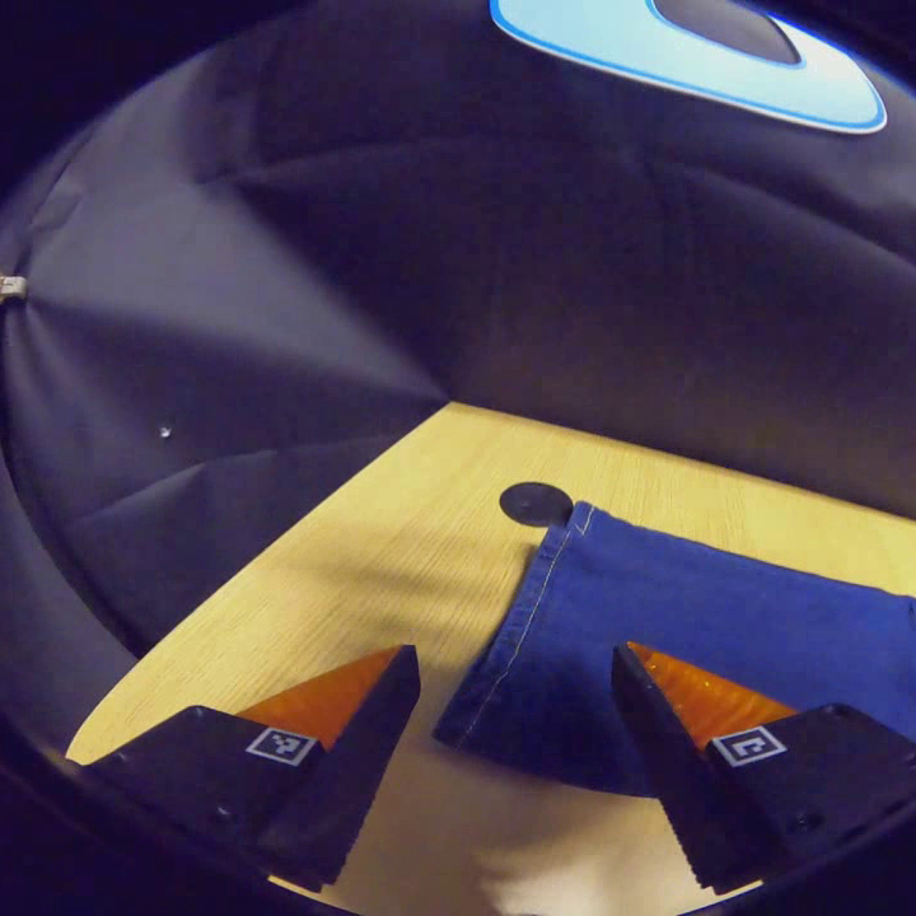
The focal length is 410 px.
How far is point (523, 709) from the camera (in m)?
0.154
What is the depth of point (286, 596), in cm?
19.5
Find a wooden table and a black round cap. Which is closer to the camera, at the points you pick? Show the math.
Wooden table: pixel (368, 547), depth ≈ 23.8 cm
Black round cap: pixel (534, 501), depth ≈ 29.3 cm
Depths: 23.8 < 29.3
Closer to the camera: wooden table
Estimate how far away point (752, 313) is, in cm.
24.0
